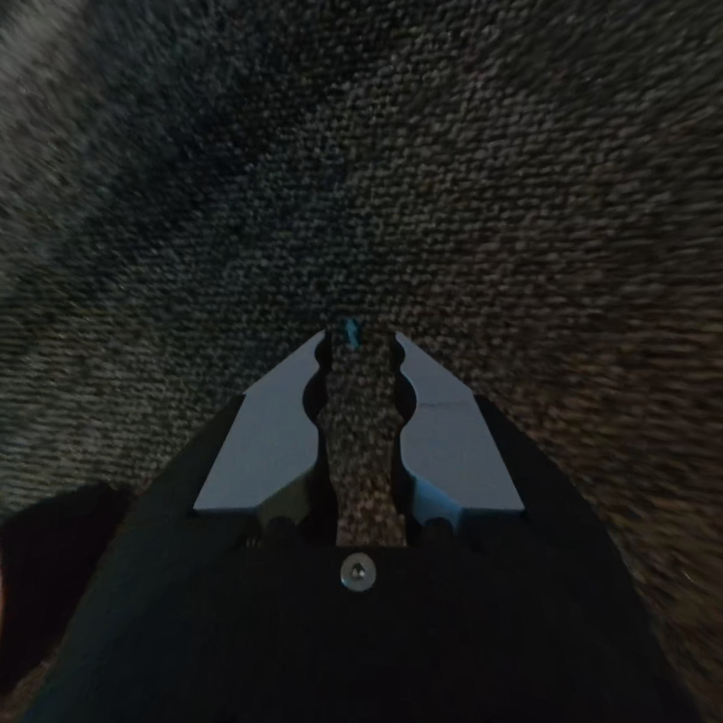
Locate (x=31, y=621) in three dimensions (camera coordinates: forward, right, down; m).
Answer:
(0.181, -0.197, 0.155)

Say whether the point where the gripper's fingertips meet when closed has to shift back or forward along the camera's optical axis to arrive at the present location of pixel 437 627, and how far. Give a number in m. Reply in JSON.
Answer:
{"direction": "back", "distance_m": 0.109}

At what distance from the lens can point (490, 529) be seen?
6.0 centimetres

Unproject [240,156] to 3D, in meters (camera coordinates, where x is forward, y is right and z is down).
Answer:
(0.208, -0.083, -0.141)

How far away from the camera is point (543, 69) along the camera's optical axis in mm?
175

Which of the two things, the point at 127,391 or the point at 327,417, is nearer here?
the point at 327,417

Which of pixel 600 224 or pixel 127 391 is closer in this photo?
pixel 600 224

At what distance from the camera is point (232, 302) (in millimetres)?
205

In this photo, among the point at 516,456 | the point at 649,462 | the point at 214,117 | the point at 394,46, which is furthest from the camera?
the point at 214,117

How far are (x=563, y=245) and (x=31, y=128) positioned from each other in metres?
0.40

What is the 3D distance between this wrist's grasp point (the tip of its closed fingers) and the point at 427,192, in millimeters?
102

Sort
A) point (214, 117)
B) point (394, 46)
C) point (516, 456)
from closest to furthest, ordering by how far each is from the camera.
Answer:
point (516, 456) < point (394, 46) < point (214, 117)

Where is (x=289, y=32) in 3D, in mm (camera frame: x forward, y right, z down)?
(205, -49, -222)

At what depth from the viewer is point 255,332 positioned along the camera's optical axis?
201mm

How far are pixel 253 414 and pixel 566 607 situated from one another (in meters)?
0.08

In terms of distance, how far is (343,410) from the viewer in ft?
0.61

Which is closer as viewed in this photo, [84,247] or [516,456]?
[516,456]

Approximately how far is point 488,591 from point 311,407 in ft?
0.22

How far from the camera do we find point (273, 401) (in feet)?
0.30

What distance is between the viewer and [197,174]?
0.21 meters

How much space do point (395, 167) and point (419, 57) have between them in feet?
0.23

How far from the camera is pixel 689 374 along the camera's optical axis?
0.15m

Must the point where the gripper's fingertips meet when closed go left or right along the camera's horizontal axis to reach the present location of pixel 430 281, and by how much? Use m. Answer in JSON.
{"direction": "right", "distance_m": 0.042}

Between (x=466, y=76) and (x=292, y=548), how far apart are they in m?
0.25

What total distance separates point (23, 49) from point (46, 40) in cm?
2.4

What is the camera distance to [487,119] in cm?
17.9

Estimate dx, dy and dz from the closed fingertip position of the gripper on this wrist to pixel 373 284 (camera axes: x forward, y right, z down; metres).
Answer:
(0.034, 0.008, -0.034)
